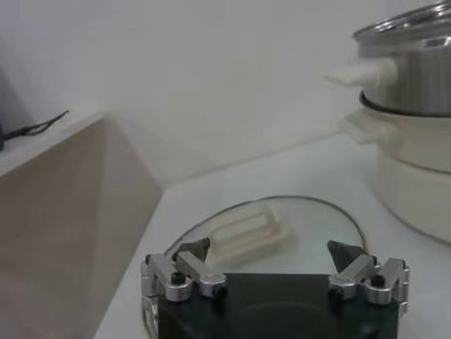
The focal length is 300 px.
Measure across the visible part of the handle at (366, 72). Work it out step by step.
True span ≈ 6.8 cm
Opposite edges: (329, 72), (397, 72)
Span in the image = 397 - 329 = 68 px
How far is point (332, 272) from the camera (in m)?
0.327
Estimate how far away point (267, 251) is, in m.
0.384
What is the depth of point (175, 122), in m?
0.652
